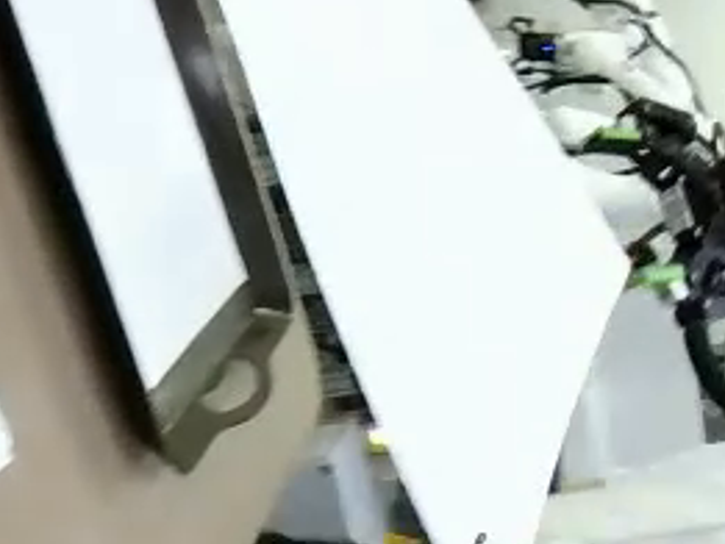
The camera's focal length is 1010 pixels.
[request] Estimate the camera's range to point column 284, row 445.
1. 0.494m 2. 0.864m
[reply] 2. 0.864m
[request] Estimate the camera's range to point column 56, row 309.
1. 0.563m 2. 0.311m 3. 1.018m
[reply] 1. 0.563m
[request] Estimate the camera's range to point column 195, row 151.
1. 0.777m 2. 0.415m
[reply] 1. 0.777m
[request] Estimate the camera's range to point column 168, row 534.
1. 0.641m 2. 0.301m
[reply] 1. 0.641m
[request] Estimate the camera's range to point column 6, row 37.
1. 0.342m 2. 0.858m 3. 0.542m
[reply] 3. 0.542m
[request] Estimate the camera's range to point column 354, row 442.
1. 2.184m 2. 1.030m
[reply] 1. 2.184m
